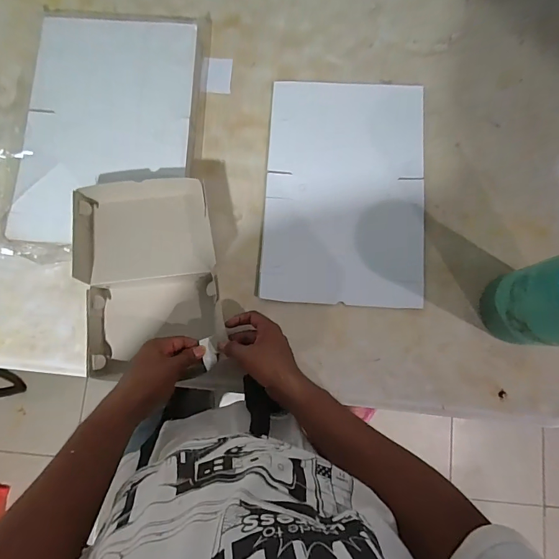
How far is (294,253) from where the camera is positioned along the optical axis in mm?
565

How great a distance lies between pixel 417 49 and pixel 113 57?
18.41 inches

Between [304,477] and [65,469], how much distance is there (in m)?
0.212

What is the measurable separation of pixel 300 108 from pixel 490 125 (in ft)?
0.953

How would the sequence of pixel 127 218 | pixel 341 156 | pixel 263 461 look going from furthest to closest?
pixel 341 156 > pixel 127 218 > pixel 263 461

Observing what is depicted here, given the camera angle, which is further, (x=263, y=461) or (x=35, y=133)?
(x=35, y=133)

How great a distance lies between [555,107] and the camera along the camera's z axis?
0.561 metres

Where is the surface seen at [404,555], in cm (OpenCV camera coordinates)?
(9.7, 21.5, 29.1)

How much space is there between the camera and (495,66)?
0.576 meters

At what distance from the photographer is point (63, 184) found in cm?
54.0

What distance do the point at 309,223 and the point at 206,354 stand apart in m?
0.244

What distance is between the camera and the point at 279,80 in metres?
0.590

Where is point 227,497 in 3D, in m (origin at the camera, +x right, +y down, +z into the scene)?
(-0.035, 0.149, 0.256)

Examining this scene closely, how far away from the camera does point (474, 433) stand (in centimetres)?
123.4

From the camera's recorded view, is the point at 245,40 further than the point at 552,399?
Yes

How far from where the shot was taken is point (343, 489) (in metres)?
0.323

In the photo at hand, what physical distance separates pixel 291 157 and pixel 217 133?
0.126 meters

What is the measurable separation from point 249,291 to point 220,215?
0.126 m

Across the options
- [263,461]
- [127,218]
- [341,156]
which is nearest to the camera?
[263,461]

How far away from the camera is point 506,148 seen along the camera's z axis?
0.565 m

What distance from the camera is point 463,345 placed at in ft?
1.771

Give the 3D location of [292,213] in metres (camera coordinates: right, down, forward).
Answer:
(0.020, -0.100, 0.570)
